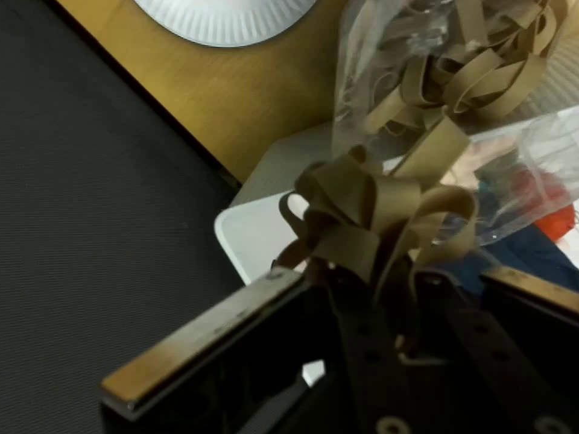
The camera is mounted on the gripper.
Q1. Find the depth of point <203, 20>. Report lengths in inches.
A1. 17.0 inches

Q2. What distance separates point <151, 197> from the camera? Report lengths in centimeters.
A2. 48.8 centimeters

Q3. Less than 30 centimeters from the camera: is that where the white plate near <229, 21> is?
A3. no

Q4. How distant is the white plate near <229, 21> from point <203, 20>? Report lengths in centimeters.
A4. 2.6 centimeters

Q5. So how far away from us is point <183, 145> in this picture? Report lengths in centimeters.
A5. 52.8 centimeters

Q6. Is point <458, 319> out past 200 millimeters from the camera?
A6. no

